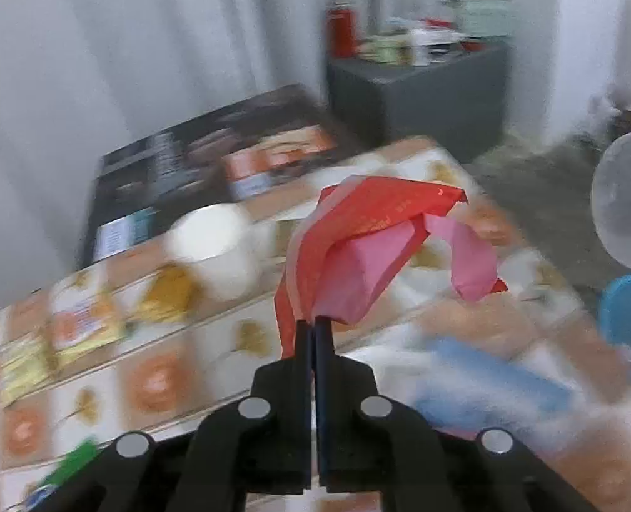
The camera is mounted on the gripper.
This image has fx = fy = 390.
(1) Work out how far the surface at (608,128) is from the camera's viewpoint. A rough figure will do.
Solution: 105 centimetres
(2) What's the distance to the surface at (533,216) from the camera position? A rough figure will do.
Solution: 103 centimetres
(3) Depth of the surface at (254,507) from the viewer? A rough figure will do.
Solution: 25 centimetres
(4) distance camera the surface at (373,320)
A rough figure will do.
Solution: 36 centimetres
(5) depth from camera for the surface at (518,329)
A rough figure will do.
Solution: 32 centimetres
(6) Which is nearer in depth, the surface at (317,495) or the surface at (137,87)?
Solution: the surface at (317,495)
